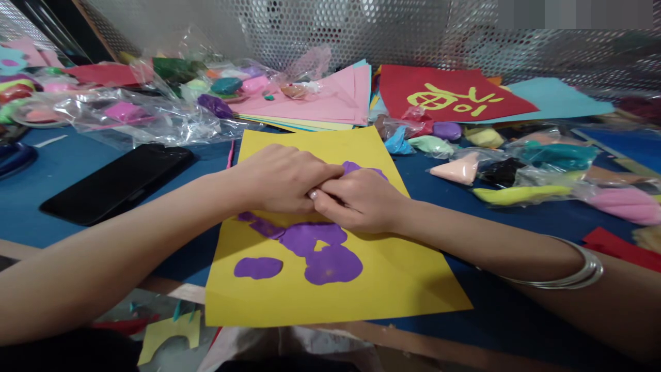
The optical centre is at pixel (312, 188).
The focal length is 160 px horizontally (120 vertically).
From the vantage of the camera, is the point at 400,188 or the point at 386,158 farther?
the point at 386,158

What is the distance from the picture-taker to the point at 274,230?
167mm

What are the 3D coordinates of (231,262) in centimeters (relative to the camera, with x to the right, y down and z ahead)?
(-7.3, 8.9, 14.8)

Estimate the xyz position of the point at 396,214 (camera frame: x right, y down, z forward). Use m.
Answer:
(0.072, 0.030, 0.138)

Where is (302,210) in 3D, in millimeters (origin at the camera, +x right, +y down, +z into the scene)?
(-8, 26, 142)

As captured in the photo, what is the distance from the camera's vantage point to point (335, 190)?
0.14 m

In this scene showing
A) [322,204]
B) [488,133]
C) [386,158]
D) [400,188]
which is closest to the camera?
[322,204]

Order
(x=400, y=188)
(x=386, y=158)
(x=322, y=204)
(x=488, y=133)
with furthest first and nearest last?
1. (x=488, y=133)
2. (x=386, y=158)
3. (x=400, y=188)
4. (x=322, y=204)

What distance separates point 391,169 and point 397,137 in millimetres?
72

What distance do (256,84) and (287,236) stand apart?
16.86 inches

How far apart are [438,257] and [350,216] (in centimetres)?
11.0

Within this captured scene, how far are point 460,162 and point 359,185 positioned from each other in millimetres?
172

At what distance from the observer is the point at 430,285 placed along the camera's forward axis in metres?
0.14

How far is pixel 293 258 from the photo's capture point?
15.0 cm

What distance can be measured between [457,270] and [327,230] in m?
0.12

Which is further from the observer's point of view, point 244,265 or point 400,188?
point 400,188

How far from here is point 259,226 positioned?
0.559 feet

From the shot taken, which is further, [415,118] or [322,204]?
[415,118]

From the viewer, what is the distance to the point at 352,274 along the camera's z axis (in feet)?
0.47

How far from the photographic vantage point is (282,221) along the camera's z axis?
173mm

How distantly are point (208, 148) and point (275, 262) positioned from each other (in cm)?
23.8

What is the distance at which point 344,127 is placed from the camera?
284 millimetres

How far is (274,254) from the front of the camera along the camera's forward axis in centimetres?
15.3
